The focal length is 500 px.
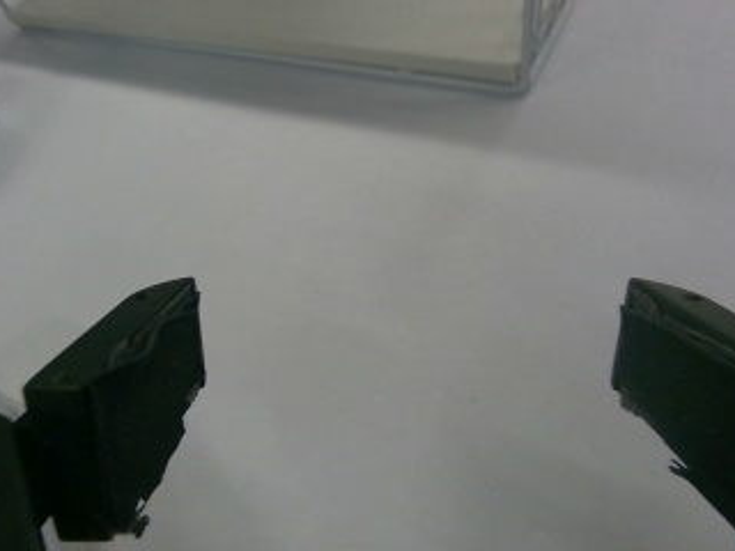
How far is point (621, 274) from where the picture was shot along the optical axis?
17.1cm

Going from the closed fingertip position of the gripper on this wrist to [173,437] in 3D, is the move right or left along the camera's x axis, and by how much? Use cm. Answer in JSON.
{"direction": "left", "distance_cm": 3.9}

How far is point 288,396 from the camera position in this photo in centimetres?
17.0

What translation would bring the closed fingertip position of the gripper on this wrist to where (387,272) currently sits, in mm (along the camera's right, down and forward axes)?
(-1, -8, 78)

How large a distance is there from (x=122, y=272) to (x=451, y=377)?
5.88 inches

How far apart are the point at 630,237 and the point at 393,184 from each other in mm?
94

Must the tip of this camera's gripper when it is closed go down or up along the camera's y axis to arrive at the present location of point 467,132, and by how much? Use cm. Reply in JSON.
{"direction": "up", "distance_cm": 7.1}

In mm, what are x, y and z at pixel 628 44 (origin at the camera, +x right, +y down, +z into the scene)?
(123, -109, 234)

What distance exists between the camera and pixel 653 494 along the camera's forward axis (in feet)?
0.439

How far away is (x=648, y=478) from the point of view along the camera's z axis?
0.136 m

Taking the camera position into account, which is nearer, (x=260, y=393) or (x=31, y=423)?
(x=31, y=423)

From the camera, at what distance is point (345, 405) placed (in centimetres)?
16.4

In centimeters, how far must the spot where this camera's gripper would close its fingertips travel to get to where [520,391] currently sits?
6.6

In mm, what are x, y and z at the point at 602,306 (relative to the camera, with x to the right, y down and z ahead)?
(78, 10, 166)

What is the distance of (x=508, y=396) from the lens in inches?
6.13

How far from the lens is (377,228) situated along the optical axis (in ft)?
0.666

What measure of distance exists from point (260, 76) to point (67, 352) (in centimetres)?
24.7

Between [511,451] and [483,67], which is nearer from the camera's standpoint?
[511,451]

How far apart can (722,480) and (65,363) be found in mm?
90

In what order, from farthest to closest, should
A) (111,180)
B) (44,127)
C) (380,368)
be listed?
(44,127)
(111,180)
(380,368)

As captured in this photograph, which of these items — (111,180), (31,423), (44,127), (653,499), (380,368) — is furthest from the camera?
(44,127)

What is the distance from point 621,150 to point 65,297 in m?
0.242

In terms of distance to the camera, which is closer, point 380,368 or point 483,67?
point 380,368

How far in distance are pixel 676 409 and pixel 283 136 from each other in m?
0.213

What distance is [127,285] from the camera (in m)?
0.212

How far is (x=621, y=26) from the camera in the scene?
242mm

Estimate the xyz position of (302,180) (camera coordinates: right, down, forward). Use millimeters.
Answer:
(-30, -43, 228)
